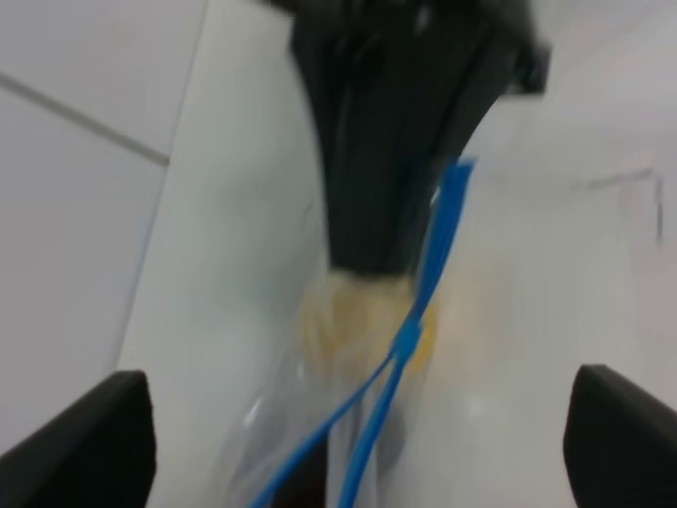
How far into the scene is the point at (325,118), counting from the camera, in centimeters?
20.5 centimeters

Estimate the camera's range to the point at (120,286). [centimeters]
61.0 centimeters

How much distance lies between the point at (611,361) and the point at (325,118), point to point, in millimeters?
182 millimeters

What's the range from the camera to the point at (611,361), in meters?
0.296 meters

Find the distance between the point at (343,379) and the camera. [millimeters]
392 millimeters

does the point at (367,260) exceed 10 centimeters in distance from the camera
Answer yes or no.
Yes

